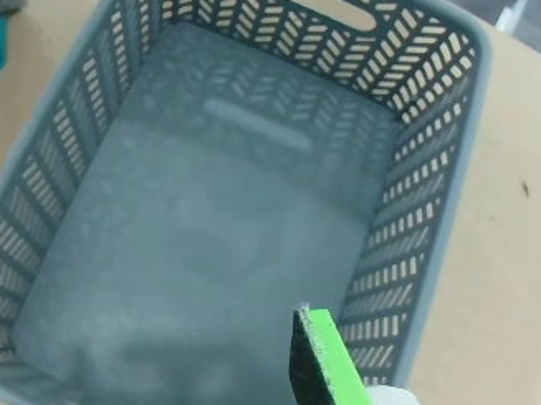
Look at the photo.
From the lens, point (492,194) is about 45.2 cm away.
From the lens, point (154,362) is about 36.7 cm away.
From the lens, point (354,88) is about 44.4 cm away.
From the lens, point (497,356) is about 41.6 cm away.
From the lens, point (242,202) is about 40.8 cm away.
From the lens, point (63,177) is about 35.1 cm away.
